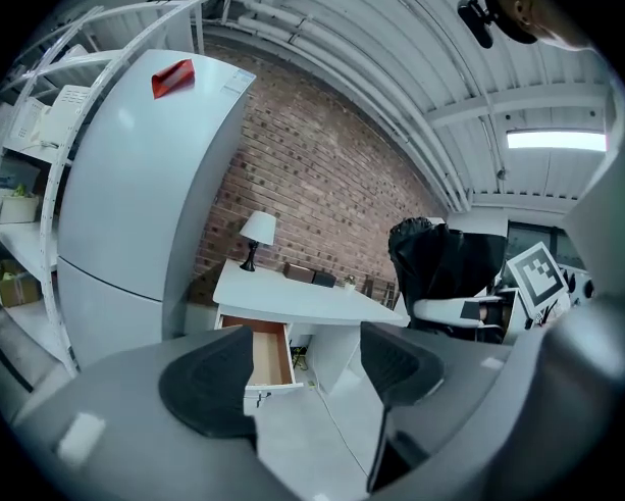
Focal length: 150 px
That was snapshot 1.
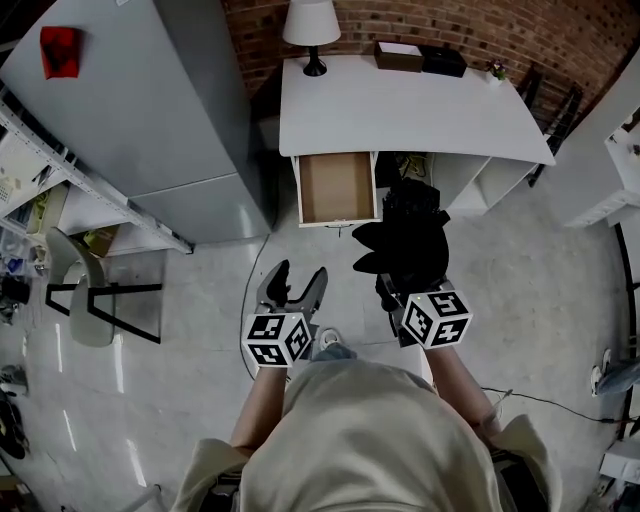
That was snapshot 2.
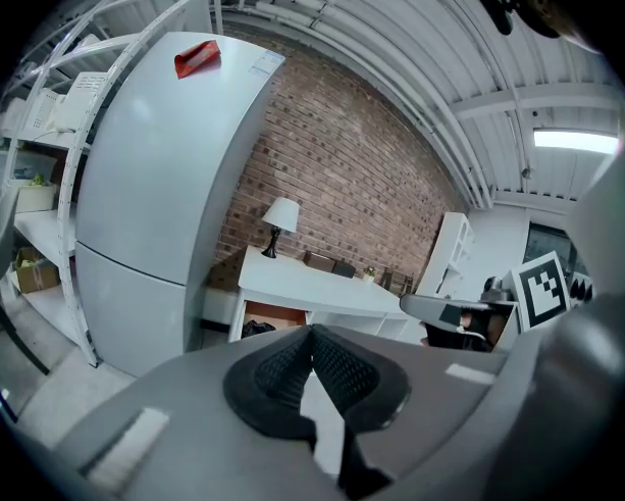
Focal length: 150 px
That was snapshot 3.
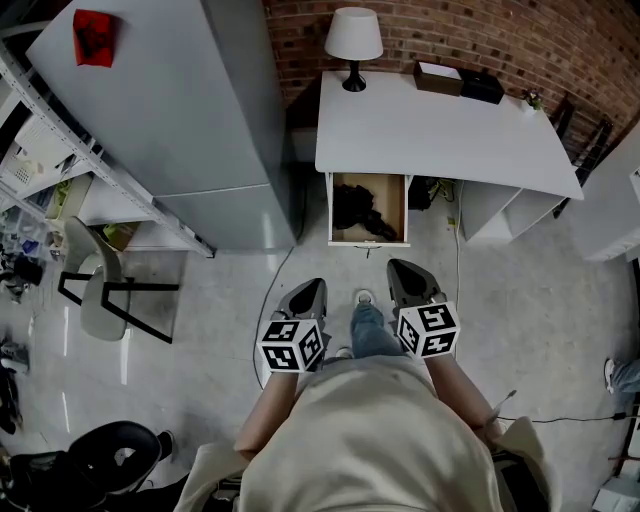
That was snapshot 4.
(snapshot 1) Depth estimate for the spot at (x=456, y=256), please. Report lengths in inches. About 4.7 in
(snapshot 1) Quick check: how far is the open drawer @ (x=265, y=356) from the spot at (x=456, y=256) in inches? About 29.6 in
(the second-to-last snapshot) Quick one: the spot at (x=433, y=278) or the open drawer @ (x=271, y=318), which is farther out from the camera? The spot at (x=433, y=278)
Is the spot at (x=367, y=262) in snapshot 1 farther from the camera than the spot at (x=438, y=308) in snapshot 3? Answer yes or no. Yes
